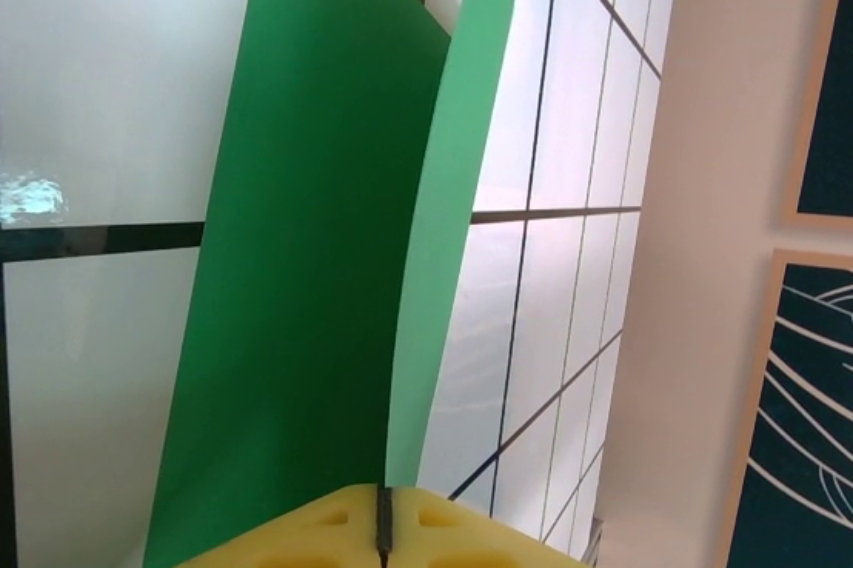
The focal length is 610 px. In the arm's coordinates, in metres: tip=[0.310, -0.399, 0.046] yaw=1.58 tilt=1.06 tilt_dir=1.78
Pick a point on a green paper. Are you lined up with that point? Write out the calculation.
Green paper: at (284, 391)
Spot straight below the gripper: (253, 470)
Offset right in the image ≈ 0.009 m
Offset up in the image ≈ 0.012 m
Image right, in the arm's axes = (cos(yaw), sin(yaw)) = (cos(1.58), sin(1.58)) = (-0.009, 1.000)
Image up, in the arm's axes = (-sin(yaw), cos(yaw)) = (-1.000, -0.009)
Move = offset right × image right + offset up × image up = 0.009 × (-0.009, 1.000) + 0.012 × (-1.000, -0.009) = (-0.012, 0.009) m
Target = tip + move = (0.310, -0.399) + (-0.012, 0.009) = (0.298, -0.390) m
Length of the move = √((-0.012)² + 0.009²) = 0.015 m
Lined up (within 0.02 m)? 0.015 < 0.02, so yes
